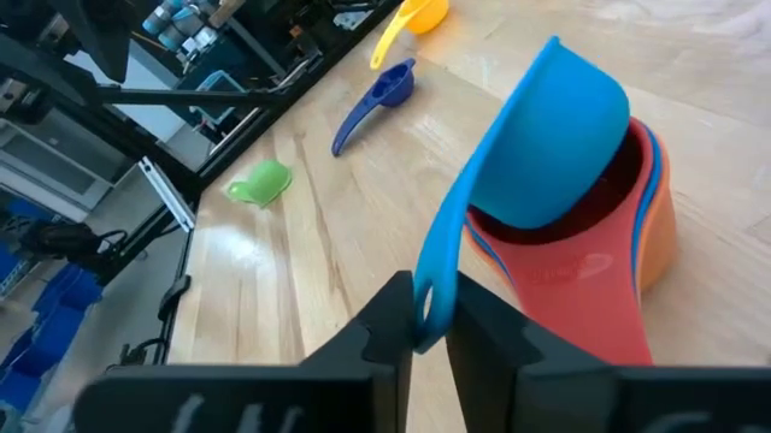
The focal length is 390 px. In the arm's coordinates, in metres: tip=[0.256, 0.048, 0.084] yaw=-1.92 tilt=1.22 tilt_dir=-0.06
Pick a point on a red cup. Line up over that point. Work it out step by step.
Red cup: pixel (566, 283)
Where the gripper would land: (558, 391)
Error right in the picture: about 0.028 m
Error up in the picture: about 0.012 m
Picture right, in the arm's axes = (cos(yaw), sin(yaw)) = (cos(-1.92), sin(-1.92)) = (-0.342, -0.940)
Picture up, in the arm's axes = (-sin(yaw), cos(yaw)) = (0.940, -0.342)
Move = error right * picture right + error up * picture up = 0.028 * (-0.342, -0.940) + 0.012 * (0.940, -0.342) = (0.002, -0.030) m
New position = tip + move = (0.256, 0.048) + (0.002, -0.030) = (0.258, 0.018) m
Distance to move = sqrt(0.002^2 + (-0.030)^2) = 0.030 m
Lined up to begin with (within 0.02 m)? 0.030 >= 0.02, so no
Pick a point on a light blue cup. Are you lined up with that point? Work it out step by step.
Light blue cup: pixel (553, 143)
Where the gripper would land: (558, 391)
Error right in the picture: about 0.045 m
Error up in the picture: about 0.034 m
Picture right, in the arm's axes = (cos(yaw), sin(yaw)) = (cos(-1.92), sin(-1.92)) = (-0.342, -0.940)
Picture up, in the arm's axes = (-sin(yaw), cos(yaw)) = (0.940, -0.342)
Move = error right * picture right + error up * picture up = 0.045 * (-0.342, -0.940) + 0.034 * (0.940, -0.342) = (0.017, -0.054) m
New position = tip + move = (0.256, 0.048) + (0.017, -0.054) = (0.273, -0.006) m
Distance to move = sqrt(0.017^2 + (-0.054)^2) = 0.057 m
Lined up (within 0.02 m)? 0.057 >= 0.02, so no
